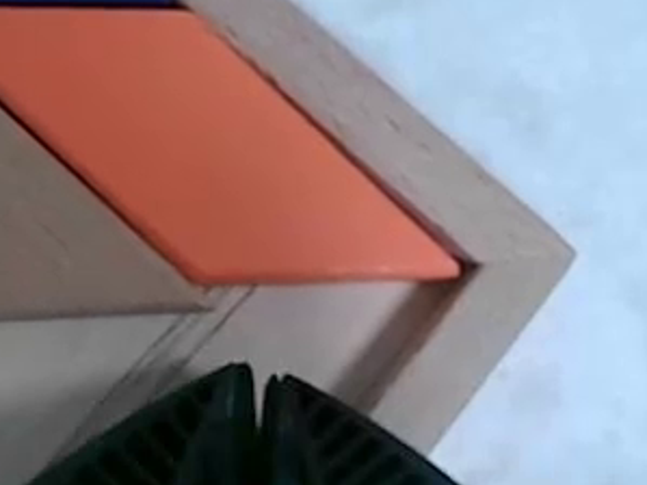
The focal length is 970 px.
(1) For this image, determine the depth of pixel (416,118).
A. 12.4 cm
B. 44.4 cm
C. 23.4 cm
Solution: A
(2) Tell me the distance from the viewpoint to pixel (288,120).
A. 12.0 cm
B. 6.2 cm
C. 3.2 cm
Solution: A
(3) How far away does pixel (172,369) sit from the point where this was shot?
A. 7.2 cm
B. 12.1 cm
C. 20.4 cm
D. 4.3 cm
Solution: B
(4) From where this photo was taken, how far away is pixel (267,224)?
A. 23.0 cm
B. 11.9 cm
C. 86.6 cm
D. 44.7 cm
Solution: B
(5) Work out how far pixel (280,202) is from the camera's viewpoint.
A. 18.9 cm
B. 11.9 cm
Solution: B
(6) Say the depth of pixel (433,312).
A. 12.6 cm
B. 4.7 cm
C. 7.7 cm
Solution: A
